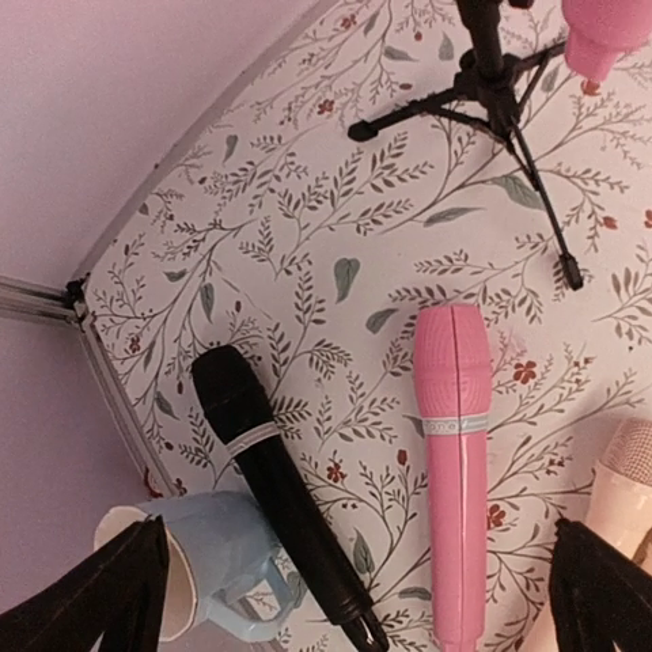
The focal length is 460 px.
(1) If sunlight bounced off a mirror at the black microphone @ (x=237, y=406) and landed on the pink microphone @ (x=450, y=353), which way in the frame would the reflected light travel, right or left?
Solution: right
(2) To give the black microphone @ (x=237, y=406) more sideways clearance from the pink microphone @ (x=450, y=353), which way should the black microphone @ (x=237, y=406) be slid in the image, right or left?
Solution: left
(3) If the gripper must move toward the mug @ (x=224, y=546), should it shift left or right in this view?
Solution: left
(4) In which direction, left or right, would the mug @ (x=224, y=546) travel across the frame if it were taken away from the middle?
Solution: left
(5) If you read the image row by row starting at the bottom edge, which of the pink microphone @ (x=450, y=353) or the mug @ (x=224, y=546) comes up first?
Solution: the mug
